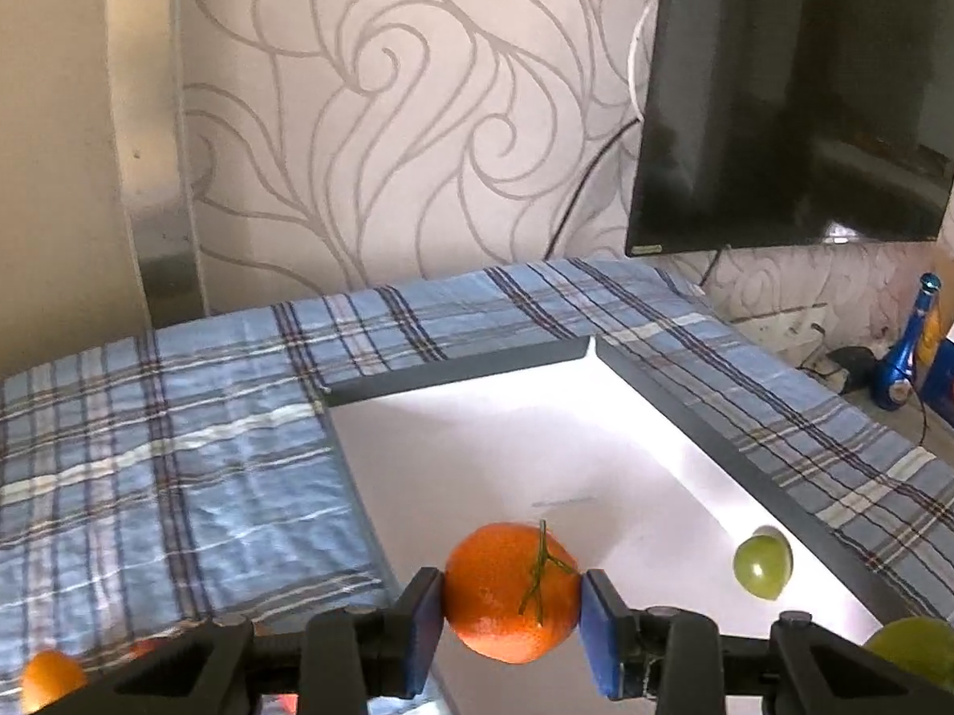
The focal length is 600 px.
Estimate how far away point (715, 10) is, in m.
0.490
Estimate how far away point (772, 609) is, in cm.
24.9
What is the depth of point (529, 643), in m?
0.137
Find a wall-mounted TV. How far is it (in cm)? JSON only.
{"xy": [815, 72], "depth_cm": 60.4}
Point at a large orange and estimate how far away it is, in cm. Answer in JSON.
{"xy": [512, 586], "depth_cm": 13.8}
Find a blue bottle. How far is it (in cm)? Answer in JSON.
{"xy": [895, 376], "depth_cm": 106.9}
